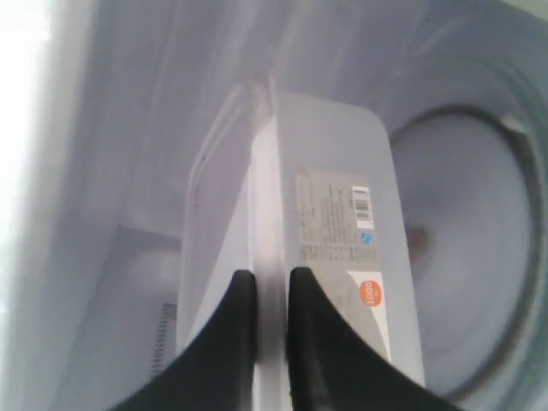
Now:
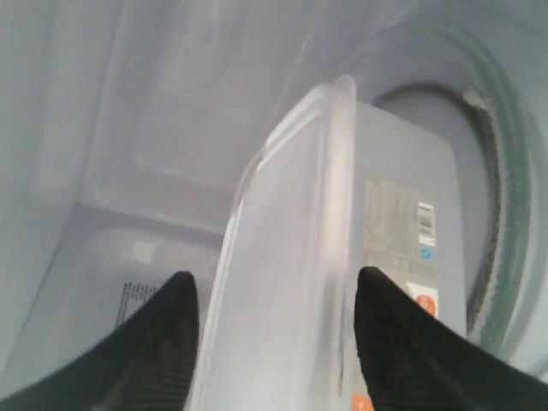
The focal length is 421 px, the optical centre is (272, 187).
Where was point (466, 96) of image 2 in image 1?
[503, 120]
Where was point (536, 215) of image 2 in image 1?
out of view
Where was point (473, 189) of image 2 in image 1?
[515, 212]
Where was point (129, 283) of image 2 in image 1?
[169, 304]
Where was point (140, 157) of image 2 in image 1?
[177, 180]
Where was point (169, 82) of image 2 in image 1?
[205, 108]
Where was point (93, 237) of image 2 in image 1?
[133, 258]
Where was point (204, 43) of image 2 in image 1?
[238, 70]
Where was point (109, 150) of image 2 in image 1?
[147, 174]
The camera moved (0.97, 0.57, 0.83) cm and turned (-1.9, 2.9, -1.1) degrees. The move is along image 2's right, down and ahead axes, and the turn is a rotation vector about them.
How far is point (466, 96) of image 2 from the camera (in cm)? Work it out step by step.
Same point in image 1: (503, 120)
Lens distortion: small
Without the rotation = (503, 120) rotated by (1.9, -2.9, 1.1) degrees = (479, 112)
Shift in y = 112 - 96 = 16 px
Pixels from centre = 112 - 187 = -75 px
Depth = (focal length * move down - pixels from centre * move ahead) / shift = (421 * 0.57 - (-75) * 0.83) / 16 = (239.97 - (-62.25)) / 16 = 302.22 / 16 = 18.9 cm
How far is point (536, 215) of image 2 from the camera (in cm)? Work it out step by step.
Same point in image 1: out of view, so can't triangulate
Depth by eye ~ 15.5 cm
